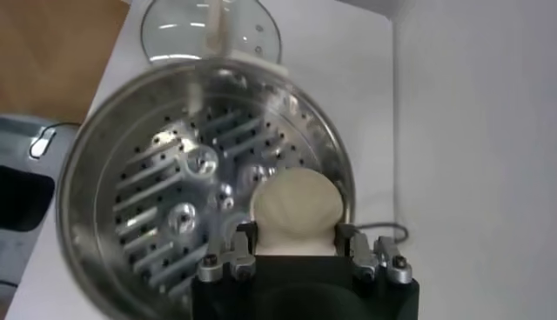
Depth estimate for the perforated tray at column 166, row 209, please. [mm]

344 mm

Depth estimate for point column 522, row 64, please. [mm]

369 mm

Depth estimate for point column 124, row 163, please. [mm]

349 mm

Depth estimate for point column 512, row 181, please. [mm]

351 mm

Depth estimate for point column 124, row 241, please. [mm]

325 mm

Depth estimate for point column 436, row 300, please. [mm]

430 mm

